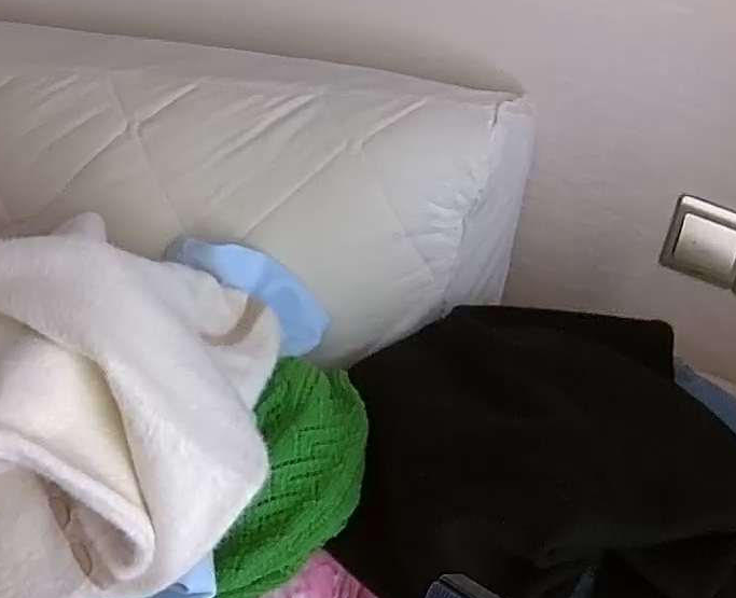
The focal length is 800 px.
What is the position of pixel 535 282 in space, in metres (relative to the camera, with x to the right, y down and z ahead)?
(0.184, -0.020, 0.874)

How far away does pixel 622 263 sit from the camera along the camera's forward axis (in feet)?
2.727

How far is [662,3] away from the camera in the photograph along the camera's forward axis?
27.41 inches

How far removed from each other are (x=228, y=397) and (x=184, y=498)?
0.082m

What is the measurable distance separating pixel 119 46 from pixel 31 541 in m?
0.537

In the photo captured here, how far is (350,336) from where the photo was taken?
75.1 cm

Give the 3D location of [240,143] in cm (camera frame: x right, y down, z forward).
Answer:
(-11.4, -14.5, 73.2)

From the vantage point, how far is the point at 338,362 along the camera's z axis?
2.481 ft

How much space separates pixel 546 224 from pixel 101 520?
55.0cm

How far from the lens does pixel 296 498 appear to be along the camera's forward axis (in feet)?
1.925

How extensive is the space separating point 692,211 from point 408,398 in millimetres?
365

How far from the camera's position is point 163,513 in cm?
48.0

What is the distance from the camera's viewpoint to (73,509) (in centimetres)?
51.1

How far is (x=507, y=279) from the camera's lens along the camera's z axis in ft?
2.896

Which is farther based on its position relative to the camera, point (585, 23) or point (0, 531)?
point (585, 23)

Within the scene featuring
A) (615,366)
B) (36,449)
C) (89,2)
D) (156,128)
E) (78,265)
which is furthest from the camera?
(89,2)

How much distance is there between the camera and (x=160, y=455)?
476 millimetres

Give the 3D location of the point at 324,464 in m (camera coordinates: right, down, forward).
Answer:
(-0.031, 0.125, 0.603)

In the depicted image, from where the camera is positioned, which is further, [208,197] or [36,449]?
[208,197]

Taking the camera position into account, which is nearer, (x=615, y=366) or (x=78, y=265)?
(x=78, y=265)

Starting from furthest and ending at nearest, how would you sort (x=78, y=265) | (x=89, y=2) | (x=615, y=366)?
(x=89, y=2) → (x=615, y=366) → (x=78, y=265)

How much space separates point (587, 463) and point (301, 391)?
9.11 inches

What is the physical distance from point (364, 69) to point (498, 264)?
23.5 cm
